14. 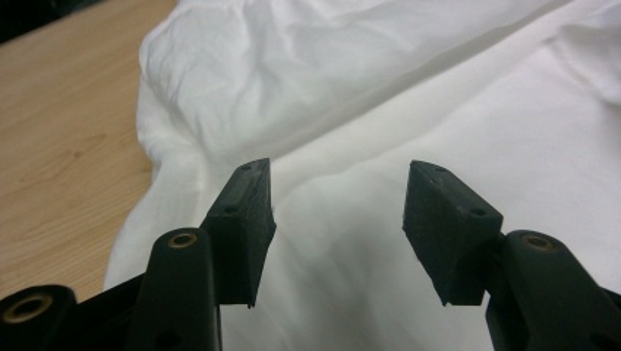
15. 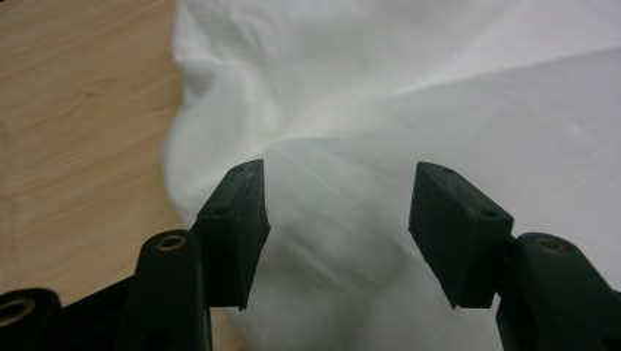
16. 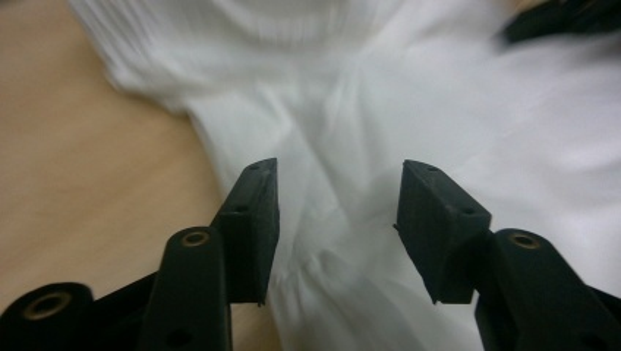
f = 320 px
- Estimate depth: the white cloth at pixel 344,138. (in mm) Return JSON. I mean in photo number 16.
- {"answer_mm": 193}
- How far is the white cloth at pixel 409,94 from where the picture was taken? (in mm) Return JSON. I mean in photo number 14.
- {"answer_mm": 192}
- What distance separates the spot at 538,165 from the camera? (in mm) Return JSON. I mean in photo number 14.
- {"answer_mm": 155}
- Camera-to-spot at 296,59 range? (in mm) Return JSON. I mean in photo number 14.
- {"answer_mm": 221}
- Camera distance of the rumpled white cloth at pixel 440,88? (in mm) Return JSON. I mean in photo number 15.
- {"answer_mm": 183}
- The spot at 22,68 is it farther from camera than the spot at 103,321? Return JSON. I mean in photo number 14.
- {"answer": true}
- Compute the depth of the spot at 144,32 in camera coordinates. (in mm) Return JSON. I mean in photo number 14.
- {"answer_mm": 286}
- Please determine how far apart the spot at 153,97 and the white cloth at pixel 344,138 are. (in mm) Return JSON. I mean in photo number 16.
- {"answer_mm": 133}
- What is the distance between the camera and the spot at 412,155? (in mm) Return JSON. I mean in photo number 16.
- {"answer_mm": 191}
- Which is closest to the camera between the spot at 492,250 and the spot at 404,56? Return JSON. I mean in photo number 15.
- {"answer": "spot at 492,250"}
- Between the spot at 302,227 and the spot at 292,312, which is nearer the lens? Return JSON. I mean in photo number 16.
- {"answer": "spot at 292,312"}
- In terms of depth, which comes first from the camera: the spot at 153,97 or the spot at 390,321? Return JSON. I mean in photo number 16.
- {"answer": "spot at 390,321"}
